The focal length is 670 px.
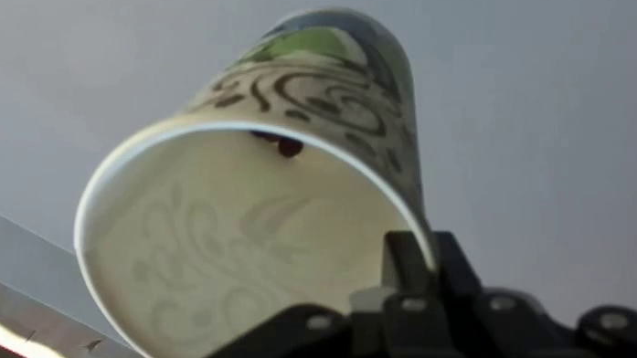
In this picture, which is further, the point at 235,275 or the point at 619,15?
the point at 619,15

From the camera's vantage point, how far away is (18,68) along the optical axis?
1.394 ft

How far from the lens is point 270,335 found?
0.11m

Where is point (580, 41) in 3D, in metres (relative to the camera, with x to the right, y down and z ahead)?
(0.150, -0.079, 0.397)

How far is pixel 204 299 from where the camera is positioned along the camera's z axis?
0.606 feet

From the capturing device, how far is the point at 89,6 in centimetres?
39.9

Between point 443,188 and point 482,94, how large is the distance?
73 mm

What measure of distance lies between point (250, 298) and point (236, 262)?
0.01m

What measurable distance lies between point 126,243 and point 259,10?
0.25 meters

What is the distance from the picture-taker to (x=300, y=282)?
0.20 m

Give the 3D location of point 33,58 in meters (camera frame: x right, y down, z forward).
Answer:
(-0.179, -0.075, 0.420)

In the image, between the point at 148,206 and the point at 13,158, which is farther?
the point at 13,158

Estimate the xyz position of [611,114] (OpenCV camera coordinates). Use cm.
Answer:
(18.0, -3.9, 42.2)

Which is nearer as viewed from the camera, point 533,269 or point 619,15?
point 619,15

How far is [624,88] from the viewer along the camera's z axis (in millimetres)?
412

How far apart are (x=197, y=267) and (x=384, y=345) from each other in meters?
0.09

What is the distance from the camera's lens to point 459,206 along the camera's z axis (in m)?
0.47

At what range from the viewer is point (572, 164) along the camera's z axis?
0.45m

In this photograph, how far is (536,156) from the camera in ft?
1.45

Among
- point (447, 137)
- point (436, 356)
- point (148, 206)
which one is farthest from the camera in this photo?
point (447, 137)

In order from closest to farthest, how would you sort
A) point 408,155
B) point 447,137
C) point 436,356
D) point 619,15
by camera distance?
point 436,356 < point 408,155 < point 619,15 < point 447,137

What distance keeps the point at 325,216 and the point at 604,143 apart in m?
0.28

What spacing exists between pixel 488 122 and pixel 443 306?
1.020 feet
